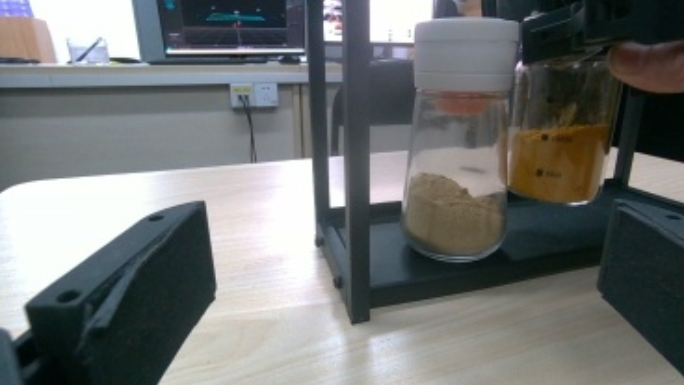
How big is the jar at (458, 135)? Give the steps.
Actual size ≈ 16.6 cm
Opposite edges: (450, 261), (466, 20)
Size in the image = √((466 - 450)² + (261 - 20)²) = 242 px
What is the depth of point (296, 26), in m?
1.870
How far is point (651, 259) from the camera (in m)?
0.081
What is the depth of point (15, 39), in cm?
309.6
